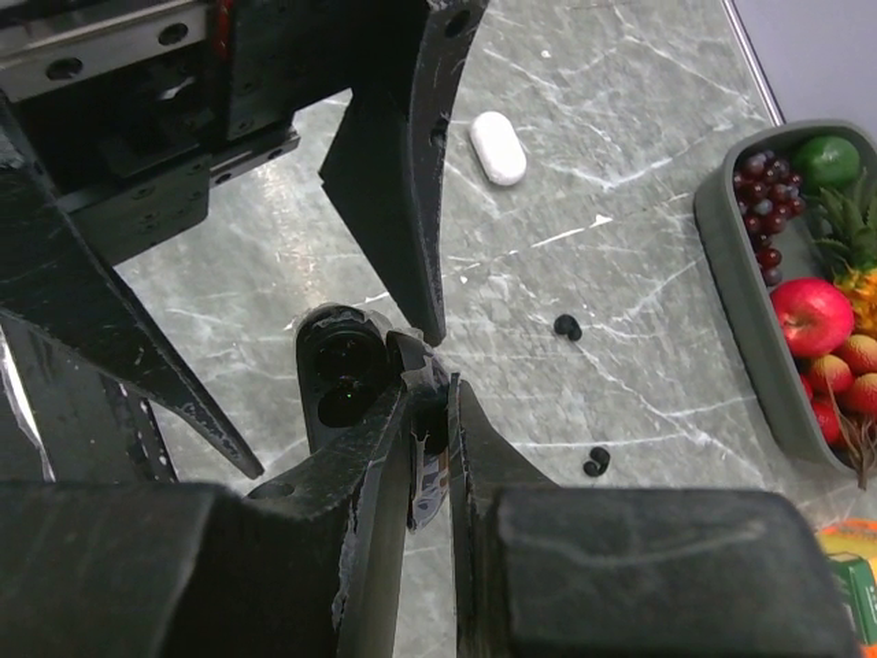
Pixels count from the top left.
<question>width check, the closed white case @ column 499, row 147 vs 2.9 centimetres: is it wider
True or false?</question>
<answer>True.</answer>
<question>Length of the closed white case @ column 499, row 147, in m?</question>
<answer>Maybe 0.067 metres.</answer>
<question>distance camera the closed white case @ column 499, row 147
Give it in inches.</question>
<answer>Depth: 18.6 inches.</answer>
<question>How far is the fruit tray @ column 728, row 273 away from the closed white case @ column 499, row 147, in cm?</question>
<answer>Just about 26.4 centimetres.</answer>
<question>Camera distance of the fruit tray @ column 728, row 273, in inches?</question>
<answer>That's 21.1 inches.</answer>
